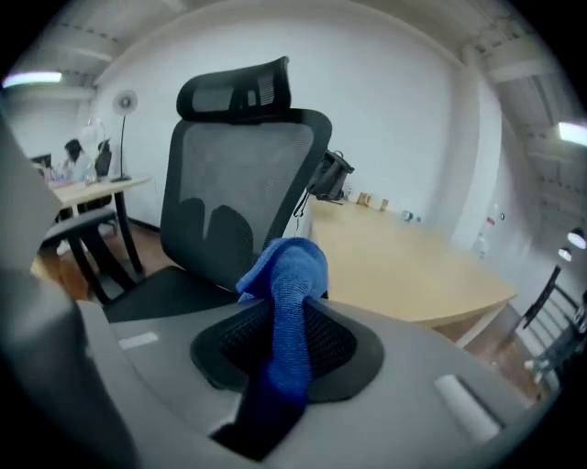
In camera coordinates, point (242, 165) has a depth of 28 centimetres.
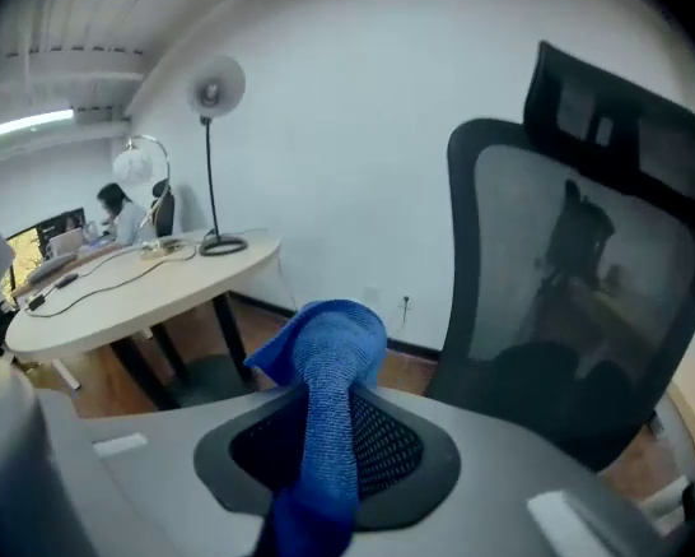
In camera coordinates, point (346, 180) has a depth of 85 centimetres.
